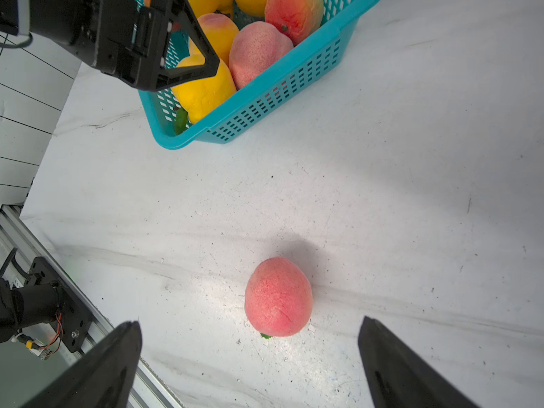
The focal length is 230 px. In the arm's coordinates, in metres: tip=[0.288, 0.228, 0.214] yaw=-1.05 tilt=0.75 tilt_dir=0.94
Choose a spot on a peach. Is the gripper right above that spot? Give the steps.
Peach: at (278, 293)
Spot straight below the gripper: (301, 288)
Error right in the image: about -0.020 m
Error up in the image: about -0.003 m
Image right, in the arm's axes = (cos(yaw), sin(yaw)) = (cos(-1.05), sin(-1.05)) = (0.498, -0.867)
Image up, in the arm's axes = (-sin(yaw), cos(yaw)) = (0.867, 0.498)
Move = error right * image right + error up * image up = -0.020 * (0.498, -0.867) + (-0.003) * (0.867, 0.498) = (-0.013, 0.016) m
Target = tip + move = (0.288, 0.228) + (-0.013, 0.016) = (0.275, 0.244) m
Length of the move = sqrt((-0.013)^2 + 0.016^2) = 0.021 m
Lined up (within 0.02 m)? 0.021 >= 0.02, so no
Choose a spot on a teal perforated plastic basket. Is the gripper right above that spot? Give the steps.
Teal perforated plastic basket: at (326, 41)
Spot straight below the gripper: (301, 288)
Error right in the image: about 0.039 m
Error up in the image: about 0.198 m
Image right, in the arm's axes = (cos(yaw), sin(yaw)) = (cos(-1.05), sin(-1.05)) = (0.498, -0.867)
Image up, in the arm's axes = (-sin(yaw), cos(yaw)) = (0.867, 0.498)
Move = error right * image right + error up * image up = 0.039 * (0.498, -0.867) + 0.198 * (0.867, 0.498) = (0.191, 0.065) m
Target = tip + move = (0.288, 0.228) + (0.191, 0.065) = (0.479, 0.293) m
Length of the move = sqrt(0.191^2 + 0.065^2) = 0.202 m
Lined up (within 0.02 m)? 0.202 >= 0.02, so no
